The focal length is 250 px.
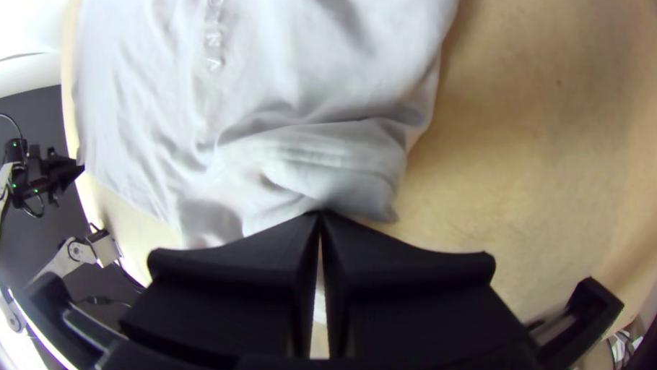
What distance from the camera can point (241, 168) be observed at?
138mm

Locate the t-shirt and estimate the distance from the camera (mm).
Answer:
(307,160), 111 mm

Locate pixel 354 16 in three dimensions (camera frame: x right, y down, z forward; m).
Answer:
(0.013, -0.079, 0.097)

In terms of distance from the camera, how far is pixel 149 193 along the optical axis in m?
0.210

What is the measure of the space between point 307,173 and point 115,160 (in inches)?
11.38

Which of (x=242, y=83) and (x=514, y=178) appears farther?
(x=242, y=83)

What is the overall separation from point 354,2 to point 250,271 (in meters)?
0.118

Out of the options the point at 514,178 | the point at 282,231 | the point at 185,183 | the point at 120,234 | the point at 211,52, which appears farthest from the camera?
the point at 120,234

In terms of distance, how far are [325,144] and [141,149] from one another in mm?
199

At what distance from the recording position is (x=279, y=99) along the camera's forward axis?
126mm

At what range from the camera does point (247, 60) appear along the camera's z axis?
124mm

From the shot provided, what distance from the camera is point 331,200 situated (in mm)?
108

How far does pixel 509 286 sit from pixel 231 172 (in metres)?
0.199

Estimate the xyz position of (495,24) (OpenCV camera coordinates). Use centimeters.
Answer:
(8.2, -7.3, 7.9)

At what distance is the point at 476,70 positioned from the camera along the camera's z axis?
92 mm

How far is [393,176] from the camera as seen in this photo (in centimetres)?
10.5

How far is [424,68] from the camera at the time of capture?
0.095m

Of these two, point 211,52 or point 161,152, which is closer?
point 211,52
